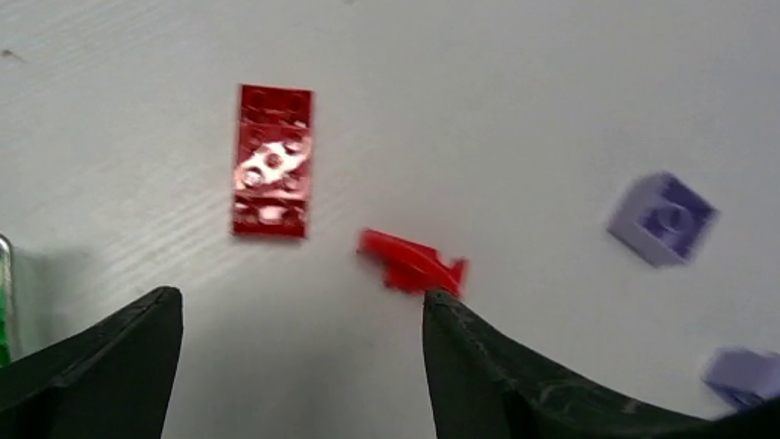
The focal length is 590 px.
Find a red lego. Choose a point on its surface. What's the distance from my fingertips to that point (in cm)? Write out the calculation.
Where the fingertips would meet: pixel (299, 302), depth ~ 14.9 cm
Red lego: pixel (274, 140), depth ~ 24.3 cm
Forward = object depth - fingertip depth = 24.3 - 14.9 = 9.4 cm
Right of the fingertips ~ -1.4 cm
Down from the fingertips ~ -5.6 cm
Total distance = sqrt(forward**2 + right**2 + down**2) = sqrt(9.4**2 + (-1.4)**2 + (-5.6)**2) = 11.0 cm
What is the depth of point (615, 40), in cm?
28.9
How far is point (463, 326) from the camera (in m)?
0.114
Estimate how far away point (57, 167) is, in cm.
24.8
